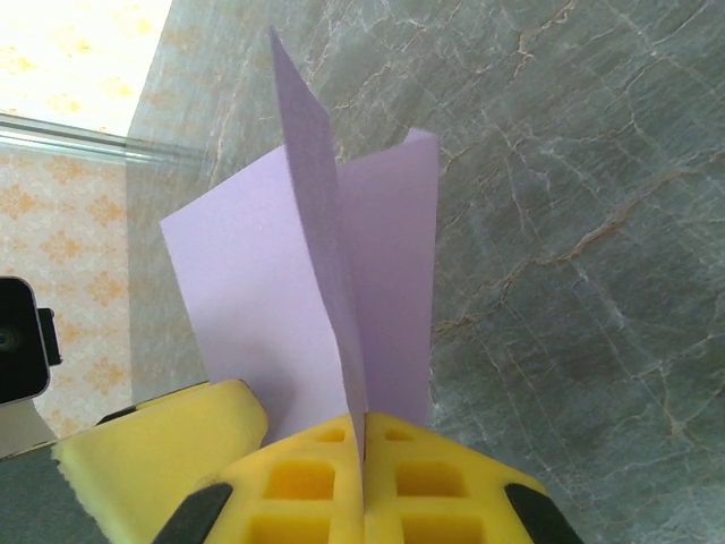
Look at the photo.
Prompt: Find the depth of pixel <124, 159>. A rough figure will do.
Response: About 0.80 meters.

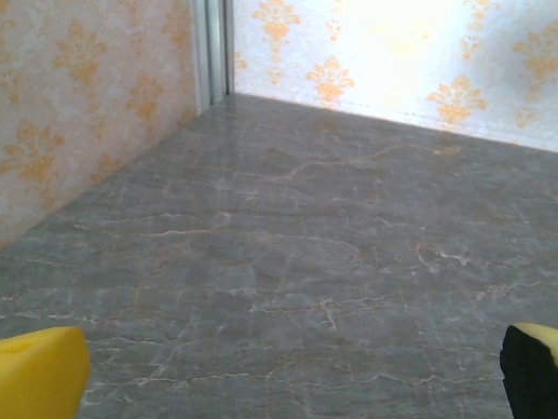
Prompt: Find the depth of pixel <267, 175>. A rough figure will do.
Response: About 0.39 meters.

